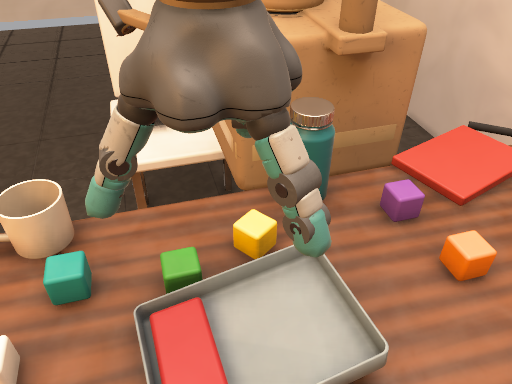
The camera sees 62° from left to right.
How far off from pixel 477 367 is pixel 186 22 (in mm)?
441

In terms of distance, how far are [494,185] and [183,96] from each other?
2.062 feet

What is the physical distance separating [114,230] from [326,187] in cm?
31.5

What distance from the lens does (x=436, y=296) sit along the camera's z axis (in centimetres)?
51.3

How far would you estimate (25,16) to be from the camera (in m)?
3.804

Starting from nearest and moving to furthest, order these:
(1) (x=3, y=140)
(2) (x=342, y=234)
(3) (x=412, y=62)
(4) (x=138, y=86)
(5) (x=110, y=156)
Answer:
(4) (x=138, y=86) < (5) (x=110, y=156) < (2) (x=342, y=234) < (3) (x=412, y=62) < (1) (x=3, y=140)

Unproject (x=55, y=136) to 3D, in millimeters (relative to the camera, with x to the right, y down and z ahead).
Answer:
(-1056, -292, 2236)

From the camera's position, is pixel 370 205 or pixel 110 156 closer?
pixel 110 156

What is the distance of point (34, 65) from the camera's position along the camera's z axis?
2999 millimetres

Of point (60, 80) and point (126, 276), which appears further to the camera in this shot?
point (60, 80)

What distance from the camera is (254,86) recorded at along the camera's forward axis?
0.217 meters

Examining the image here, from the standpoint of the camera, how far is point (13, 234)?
526 millimetres

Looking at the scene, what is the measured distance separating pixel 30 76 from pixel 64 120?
74.9 centimetres

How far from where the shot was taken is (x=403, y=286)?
0.525 metres

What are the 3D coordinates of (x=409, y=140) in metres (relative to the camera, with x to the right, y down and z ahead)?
(0.805, -0.270, 2.226)

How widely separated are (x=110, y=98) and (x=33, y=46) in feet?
4.045

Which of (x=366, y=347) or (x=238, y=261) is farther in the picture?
(x=238, y=261)

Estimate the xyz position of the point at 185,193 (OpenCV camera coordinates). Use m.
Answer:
(-0.309, 0.007, 1.861)

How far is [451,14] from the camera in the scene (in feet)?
6.511

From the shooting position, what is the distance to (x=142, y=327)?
46.6cm

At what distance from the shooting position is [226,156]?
0.846 metres

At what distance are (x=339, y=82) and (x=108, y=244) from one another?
17.42 inches

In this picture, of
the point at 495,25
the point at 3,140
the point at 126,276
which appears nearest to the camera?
the point at 126,276
